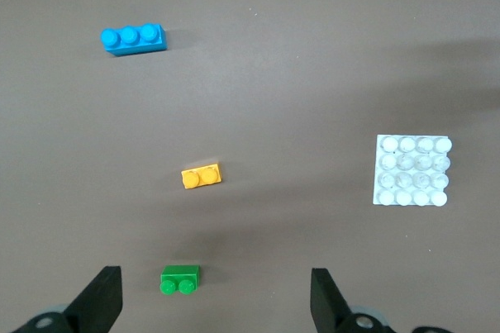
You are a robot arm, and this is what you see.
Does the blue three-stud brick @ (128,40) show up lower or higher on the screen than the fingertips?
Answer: higher
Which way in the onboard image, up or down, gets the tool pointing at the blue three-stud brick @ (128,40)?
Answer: up
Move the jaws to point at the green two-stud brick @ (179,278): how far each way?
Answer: left by 3.7 inches; down by 7.5 inches
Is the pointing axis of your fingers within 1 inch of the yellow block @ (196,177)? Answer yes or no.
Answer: no
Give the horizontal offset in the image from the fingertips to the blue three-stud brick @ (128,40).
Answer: left by 6.5 inches
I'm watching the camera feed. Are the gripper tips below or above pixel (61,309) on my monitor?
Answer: above
